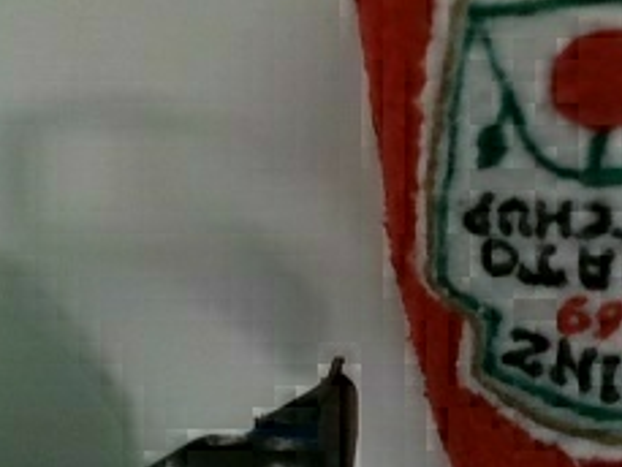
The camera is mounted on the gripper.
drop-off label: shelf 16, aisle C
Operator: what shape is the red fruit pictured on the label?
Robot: round
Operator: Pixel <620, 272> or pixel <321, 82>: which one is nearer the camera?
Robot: pixel <620, 272>
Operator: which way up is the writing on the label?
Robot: upside down
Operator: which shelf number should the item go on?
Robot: it should go on shelf 16.
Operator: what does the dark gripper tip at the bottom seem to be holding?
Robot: nothing that can be seen
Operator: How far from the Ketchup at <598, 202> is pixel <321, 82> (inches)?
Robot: 2.9
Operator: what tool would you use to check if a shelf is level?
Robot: a spirit level
